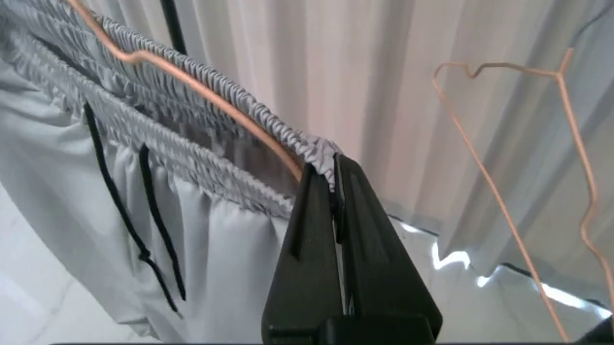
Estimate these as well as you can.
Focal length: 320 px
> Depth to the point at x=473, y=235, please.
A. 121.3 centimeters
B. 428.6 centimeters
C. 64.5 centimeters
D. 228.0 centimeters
A.
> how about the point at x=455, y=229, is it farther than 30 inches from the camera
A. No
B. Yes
B.
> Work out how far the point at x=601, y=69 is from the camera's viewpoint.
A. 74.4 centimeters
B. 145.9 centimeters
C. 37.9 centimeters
A.
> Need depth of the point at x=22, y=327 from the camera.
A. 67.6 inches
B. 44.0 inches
B.
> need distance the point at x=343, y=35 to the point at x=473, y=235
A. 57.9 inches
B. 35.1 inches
B.
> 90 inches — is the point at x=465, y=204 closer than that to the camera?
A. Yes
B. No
A.
